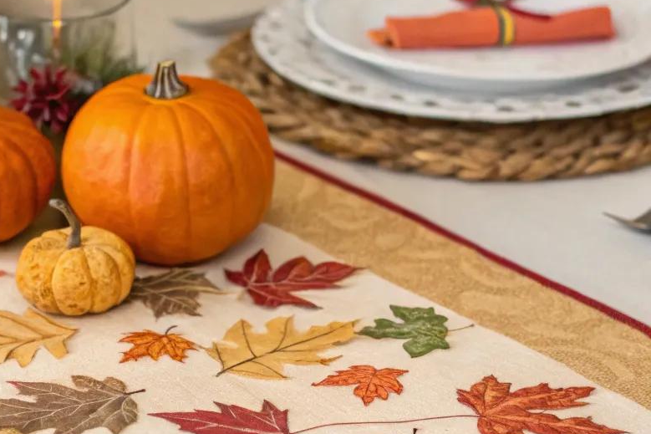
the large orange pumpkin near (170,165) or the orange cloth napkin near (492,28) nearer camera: large orange pumpkin
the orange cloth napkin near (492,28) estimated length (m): 0.17
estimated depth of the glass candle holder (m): 1.51
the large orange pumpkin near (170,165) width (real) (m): 0.12
